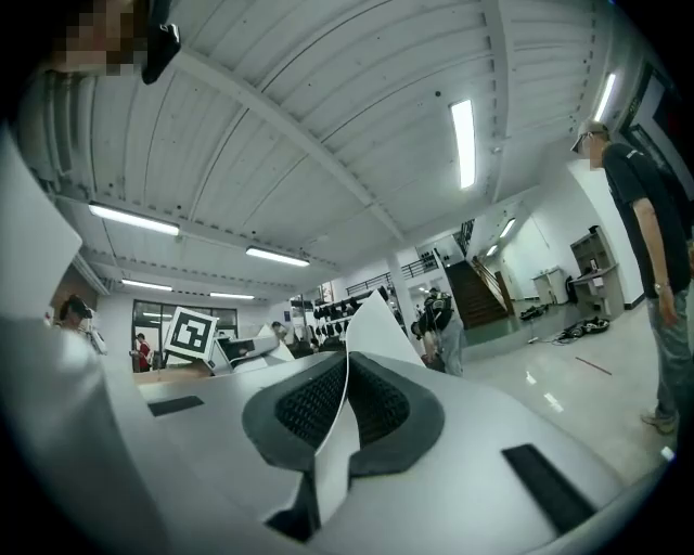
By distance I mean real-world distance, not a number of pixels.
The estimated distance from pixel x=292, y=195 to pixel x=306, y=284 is 3.9m.
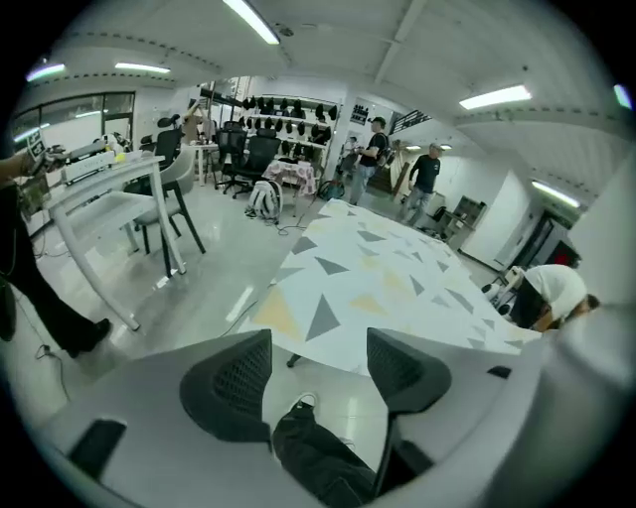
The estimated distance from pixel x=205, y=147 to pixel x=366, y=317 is 3.6m.
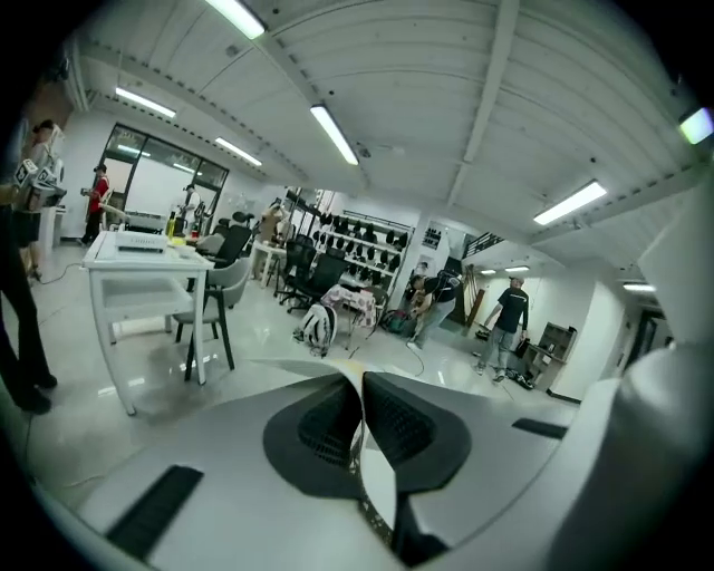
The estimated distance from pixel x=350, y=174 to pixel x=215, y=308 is 4.0m.
